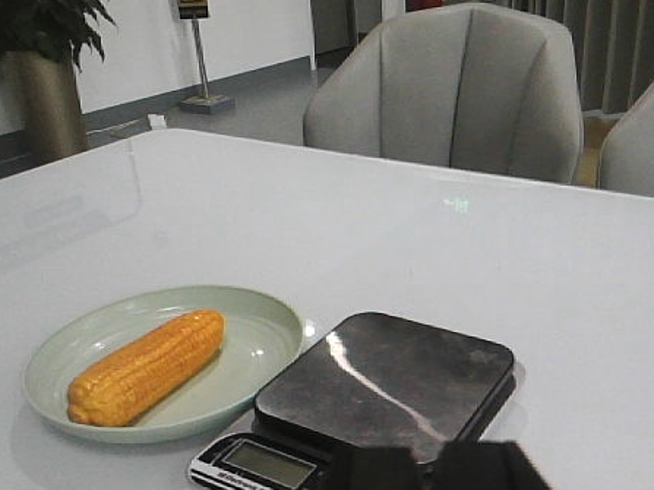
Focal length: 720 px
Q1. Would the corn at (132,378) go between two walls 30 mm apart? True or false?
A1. false

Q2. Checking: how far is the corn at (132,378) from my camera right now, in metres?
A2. Roughly 0.480 m from the viewpoint.

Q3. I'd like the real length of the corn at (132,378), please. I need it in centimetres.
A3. About 12.8 cm.

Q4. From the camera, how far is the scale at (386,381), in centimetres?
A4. Maybe 47.2 cm.

